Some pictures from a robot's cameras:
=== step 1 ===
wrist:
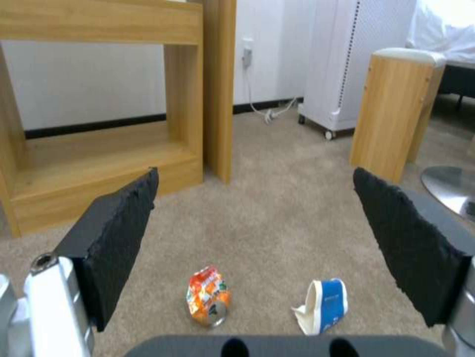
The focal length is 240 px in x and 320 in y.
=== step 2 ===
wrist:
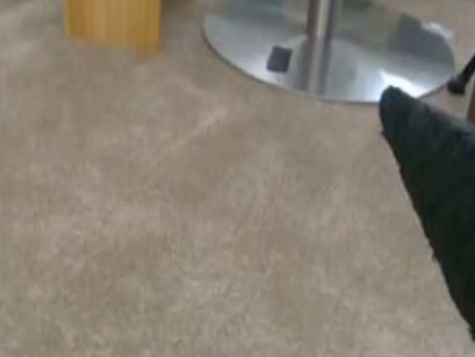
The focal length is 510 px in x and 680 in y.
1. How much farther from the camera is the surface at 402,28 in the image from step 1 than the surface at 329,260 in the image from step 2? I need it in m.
0.696 m
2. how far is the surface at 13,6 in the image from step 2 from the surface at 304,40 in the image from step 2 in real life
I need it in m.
~0.736 m
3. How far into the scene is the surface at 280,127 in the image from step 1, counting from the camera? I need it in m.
~1.564 m
